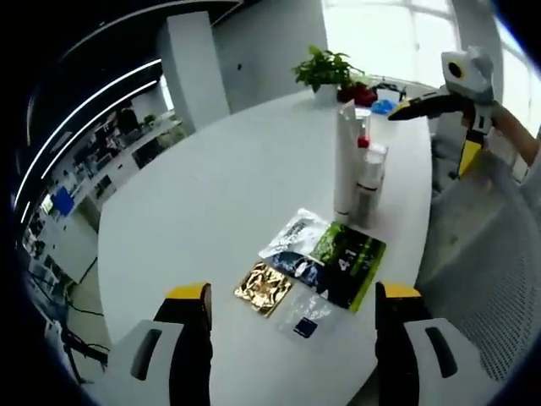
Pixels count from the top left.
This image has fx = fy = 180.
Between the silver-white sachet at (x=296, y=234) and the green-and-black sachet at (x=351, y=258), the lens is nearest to the green-and-black sachet.
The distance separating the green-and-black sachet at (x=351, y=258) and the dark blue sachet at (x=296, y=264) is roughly 79 millimetres.
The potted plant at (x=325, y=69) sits 766 millimetres from the camera.
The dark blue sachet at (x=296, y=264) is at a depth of 247 millimetres.
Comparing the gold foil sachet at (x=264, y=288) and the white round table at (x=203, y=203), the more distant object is the white round table.
